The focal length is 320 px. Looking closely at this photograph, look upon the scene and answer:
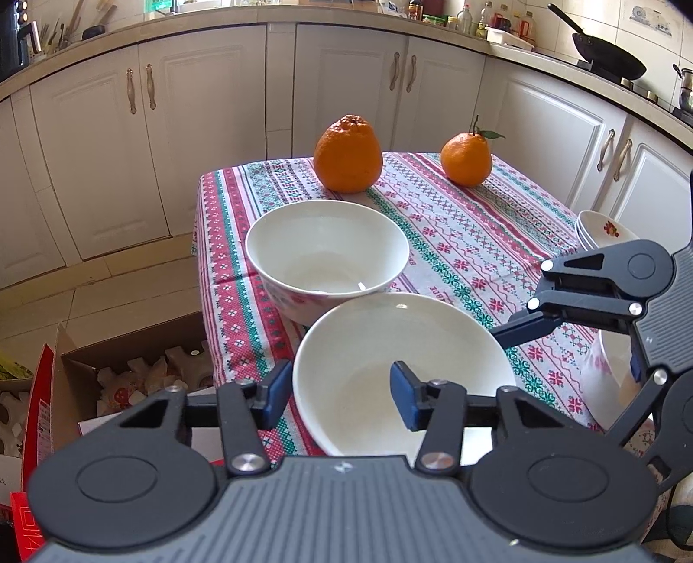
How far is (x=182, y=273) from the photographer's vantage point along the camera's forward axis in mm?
1048

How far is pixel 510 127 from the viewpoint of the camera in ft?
3.216

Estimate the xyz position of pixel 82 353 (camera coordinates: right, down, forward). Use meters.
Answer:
(-0.460, 0.109, 0.426)

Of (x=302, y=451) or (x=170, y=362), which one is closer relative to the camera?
(x=302, y=451)

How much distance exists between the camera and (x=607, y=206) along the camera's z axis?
71.1cm

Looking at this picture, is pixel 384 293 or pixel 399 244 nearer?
pixel 384 293

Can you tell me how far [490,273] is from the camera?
29.4cm

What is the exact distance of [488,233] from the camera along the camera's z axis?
34.6 centimetres

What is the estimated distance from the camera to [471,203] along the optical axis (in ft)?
1.309

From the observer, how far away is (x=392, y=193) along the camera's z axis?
39.0 centimetres

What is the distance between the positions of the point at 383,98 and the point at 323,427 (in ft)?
3.649

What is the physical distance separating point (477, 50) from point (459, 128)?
35.9cm

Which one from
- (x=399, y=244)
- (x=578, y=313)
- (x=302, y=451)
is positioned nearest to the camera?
(x=578, y=313)

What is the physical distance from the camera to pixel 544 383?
0.207 metres

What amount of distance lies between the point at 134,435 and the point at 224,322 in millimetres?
169

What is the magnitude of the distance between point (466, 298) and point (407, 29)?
0.980 meters

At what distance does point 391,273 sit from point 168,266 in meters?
1.084

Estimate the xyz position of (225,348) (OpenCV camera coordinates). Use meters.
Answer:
(-0.080, 0.039, 0.207)

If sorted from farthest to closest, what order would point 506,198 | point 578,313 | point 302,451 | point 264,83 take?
point 264,83
point 506,198
point 302,451
point 578,313

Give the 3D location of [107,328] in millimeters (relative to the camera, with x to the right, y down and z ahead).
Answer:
(-774, 121, 850)

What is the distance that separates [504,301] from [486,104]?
1.164 meters

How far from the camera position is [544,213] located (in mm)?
423

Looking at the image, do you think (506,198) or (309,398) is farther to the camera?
(506,198)
